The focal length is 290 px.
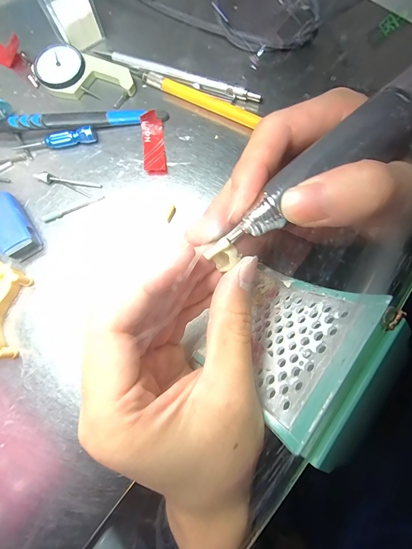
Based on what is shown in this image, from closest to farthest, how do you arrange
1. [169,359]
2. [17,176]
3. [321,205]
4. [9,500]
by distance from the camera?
[321,205], [169,359], [9,500], [17,176]

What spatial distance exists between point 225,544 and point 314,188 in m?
0.162

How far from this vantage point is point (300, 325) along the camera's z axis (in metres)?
0.149

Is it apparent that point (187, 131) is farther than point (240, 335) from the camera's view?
Yes

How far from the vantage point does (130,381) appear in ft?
0.346

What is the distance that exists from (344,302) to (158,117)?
0.186 meters

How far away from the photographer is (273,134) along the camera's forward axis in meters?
0.123

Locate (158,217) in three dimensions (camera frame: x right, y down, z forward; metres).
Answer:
(-0.034, -0.041, 0.210)

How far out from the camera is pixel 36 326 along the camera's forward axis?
196 mm

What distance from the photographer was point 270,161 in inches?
4.83

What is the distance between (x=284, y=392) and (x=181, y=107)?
0.720 ft

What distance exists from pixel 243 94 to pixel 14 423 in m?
0.276

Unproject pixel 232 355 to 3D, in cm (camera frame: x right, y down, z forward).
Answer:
(1.1, 3.4, 12.0)

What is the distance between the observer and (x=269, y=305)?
0.584 feet

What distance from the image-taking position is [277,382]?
5.39 inches

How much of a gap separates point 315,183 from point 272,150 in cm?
2.6

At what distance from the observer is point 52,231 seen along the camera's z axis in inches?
8.26

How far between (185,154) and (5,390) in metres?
0.202

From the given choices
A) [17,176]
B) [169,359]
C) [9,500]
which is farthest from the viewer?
[17,176]

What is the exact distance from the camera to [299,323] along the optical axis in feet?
0.495

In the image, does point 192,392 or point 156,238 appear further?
point 156,238

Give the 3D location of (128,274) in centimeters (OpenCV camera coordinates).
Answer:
(-5.4, 0.1, 20.2)

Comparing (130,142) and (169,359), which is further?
(130,142)
